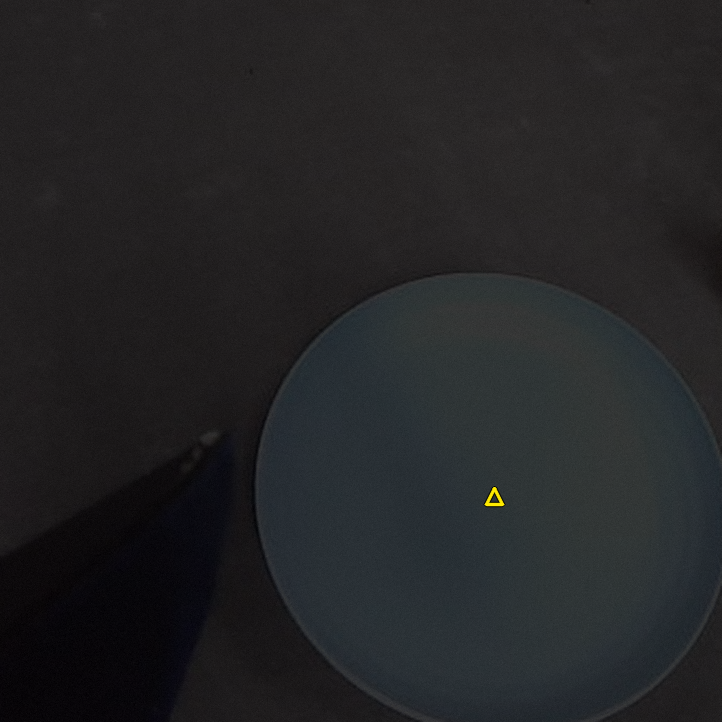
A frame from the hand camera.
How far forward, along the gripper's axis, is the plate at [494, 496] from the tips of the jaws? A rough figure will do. 24 centimetres
